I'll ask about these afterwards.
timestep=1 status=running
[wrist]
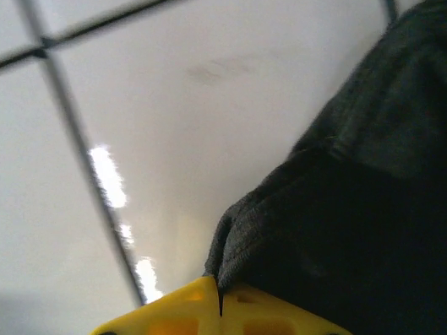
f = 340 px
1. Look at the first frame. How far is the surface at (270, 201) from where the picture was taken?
Around 9.5 cm.
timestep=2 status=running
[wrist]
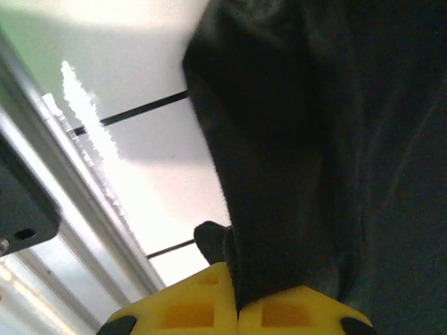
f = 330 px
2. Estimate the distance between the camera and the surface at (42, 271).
21.0 cm, roughly.
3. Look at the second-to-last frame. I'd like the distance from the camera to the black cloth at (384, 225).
Its depth is about 10.0 cm.
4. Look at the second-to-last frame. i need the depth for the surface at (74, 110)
Looks like 10.4 cm.
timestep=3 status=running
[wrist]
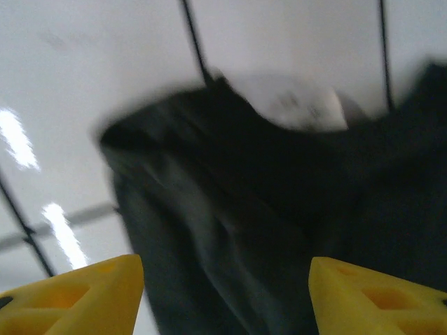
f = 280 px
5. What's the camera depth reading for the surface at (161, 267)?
Its depth is about 13.8 cm.
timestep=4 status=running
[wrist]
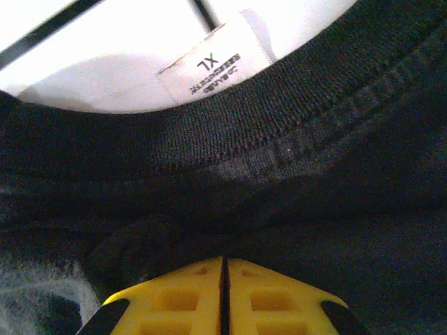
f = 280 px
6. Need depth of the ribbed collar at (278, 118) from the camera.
The camera is 7.9 cm from the ribbed collar at (278, 118).
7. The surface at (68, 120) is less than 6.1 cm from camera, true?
no
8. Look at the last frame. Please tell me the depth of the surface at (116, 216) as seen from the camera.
8.5 cm or so.
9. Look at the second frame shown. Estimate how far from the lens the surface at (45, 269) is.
It's about 21.0 cm away.
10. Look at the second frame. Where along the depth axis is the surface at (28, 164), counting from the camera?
I'd estimate 17.0 cm.
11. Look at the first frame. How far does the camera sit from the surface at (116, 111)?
The surface at (116, 111) sits about 10.3 cm away.
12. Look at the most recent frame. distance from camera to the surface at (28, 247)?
7.9 cm, roughly.
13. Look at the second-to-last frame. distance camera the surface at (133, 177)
Looks like 12.9 cm.
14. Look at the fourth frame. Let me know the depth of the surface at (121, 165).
8.2 cm, roughly.
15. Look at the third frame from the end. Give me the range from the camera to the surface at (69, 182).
It's about 18.1 cm away.
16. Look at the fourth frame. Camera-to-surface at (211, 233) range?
The surface at (211, 233) sits about 8.9 cm away.
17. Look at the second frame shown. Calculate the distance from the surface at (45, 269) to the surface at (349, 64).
22.1 cm or so.
